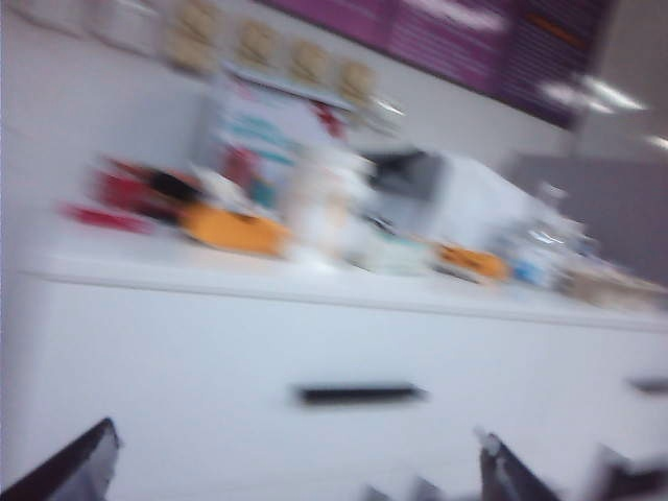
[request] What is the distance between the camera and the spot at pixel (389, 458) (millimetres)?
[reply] 543 mm.
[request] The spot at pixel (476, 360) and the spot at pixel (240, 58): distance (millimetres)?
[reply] 808 mm.
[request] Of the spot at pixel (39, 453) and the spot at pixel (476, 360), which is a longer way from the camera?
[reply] The spot at pixel (476, 360).
